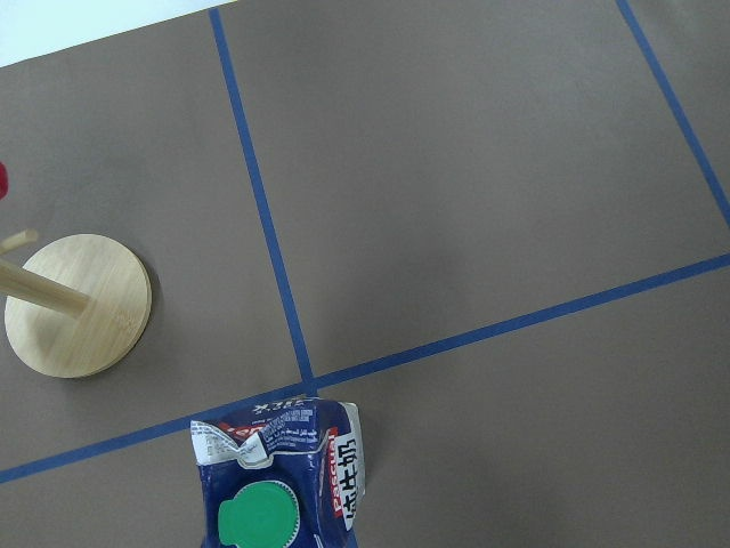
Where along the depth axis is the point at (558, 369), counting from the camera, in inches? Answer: about 17.5 in
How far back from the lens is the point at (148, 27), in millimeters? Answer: about 546 mm
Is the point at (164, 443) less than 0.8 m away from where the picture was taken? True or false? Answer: true
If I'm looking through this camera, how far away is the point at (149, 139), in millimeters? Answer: about 514 mm
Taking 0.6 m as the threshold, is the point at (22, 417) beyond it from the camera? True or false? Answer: false
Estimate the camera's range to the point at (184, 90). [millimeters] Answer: about 526 mm
